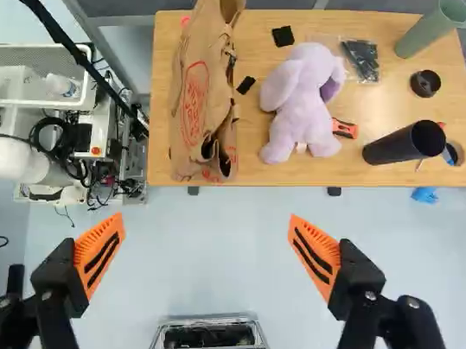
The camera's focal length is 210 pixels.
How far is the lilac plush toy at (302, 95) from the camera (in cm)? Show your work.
Physical span ≈ 24.5 cm
Opposite edges: (302, 43), (302, 144)
Span in the image = 144 - 43 = 101 px
Distance = focal length · physical span / span in the image = 210 · 24.5 / 101 = 50.9 cm
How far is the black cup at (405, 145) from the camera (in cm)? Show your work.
Physical span ≈ 8.1 cm
Opposite edges: (402, 127), (409, 160)
Span in the image = √((409 - 402)² + (160 - 127)²) = 34 px
Distance = focal length · physical span / span in the image = 210 · 8.1 / 34 = 50.0 cm
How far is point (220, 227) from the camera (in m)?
1.266
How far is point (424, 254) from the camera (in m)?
1.215
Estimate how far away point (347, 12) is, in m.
0.681
